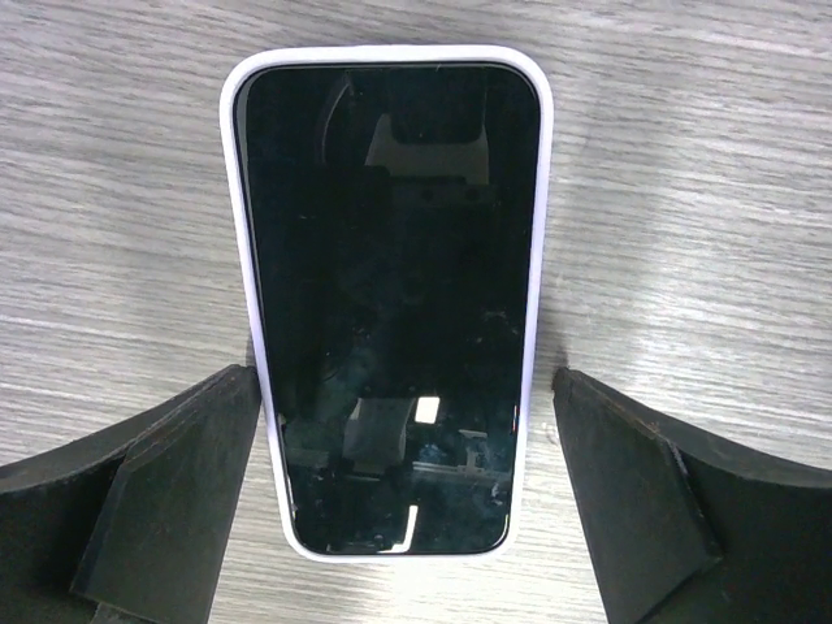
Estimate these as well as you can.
How far from the camera would you say the phone near <388, 165> is?
Answer: 12.2 cm
Gripper aimed at the phone near <388, 165>, within 3.4 cm? Answer yes or no.
Answer: no
